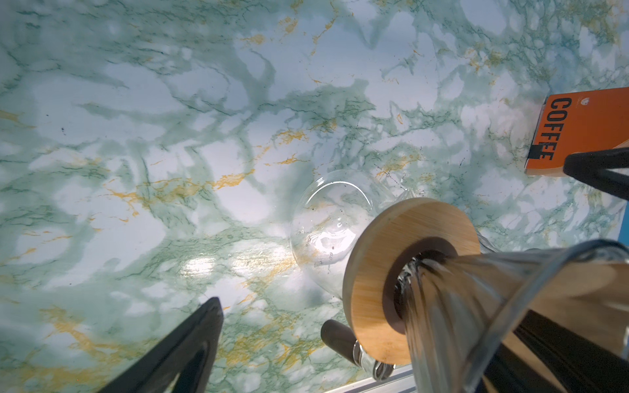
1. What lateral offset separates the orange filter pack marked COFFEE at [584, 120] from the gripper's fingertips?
right by 14.0 inches
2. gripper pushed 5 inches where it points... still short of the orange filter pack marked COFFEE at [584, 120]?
yes
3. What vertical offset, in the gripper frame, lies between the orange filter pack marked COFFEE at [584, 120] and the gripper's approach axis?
up by 0.9 inches
